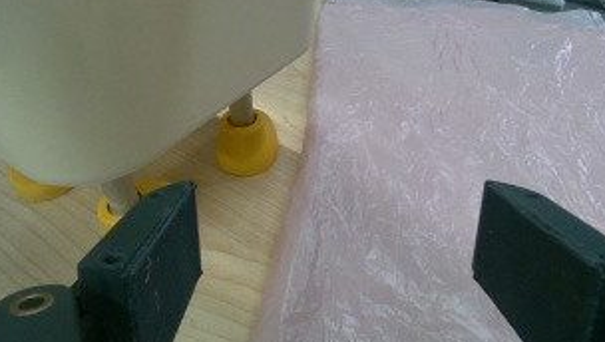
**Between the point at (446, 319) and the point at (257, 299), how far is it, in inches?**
3.2

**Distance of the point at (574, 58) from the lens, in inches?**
13.1

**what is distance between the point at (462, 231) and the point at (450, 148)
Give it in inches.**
2.5

